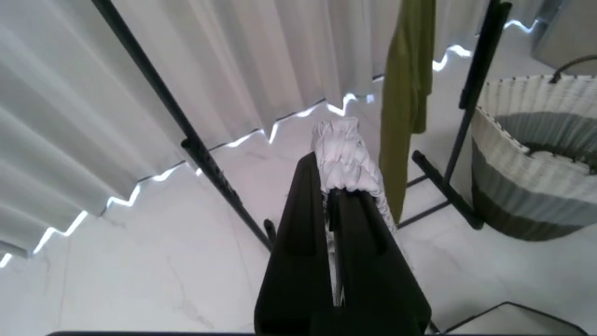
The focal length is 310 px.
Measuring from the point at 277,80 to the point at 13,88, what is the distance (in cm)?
101.2

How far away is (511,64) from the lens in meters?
1.615

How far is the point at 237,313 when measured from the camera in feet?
3.746

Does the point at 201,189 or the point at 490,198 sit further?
the point at 201,189

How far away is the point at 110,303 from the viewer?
1.271 meters

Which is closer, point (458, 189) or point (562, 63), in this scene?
point (458, 189)

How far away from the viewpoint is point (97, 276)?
136.4cm

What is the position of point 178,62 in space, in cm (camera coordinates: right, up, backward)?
(-48.4, 44.1, -122.1)

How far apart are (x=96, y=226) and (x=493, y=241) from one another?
1.813 metres

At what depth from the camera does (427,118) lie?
150.7 centimetres

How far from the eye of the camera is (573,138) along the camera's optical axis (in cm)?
99.7

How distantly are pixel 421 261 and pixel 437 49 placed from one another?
1.182 m

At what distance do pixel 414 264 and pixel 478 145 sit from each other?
0.478 metres

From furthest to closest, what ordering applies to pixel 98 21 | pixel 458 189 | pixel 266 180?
pixel 266 180 > pixel 458 189 > pixel 98 21

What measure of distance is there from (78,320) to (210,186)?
0.783 m

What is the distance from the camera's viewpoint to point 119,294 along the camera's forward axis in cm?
128.8

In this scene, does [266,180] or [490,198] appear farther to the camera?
[266,180]

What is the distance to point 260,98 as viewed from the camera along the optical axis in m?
1.464

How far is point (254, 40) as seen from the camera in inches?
49.77

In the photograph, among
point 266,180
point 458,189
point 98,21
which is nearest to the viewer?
point 98,21

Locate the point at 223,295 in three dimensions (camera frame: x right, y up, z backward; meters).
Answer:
(-0.294, -0.495, -1.194)

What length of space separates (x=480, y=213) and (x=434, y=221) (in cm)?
16.5

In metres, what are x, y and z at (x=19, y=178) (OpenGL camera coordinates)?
(-1.178, -0.034, -1.258)
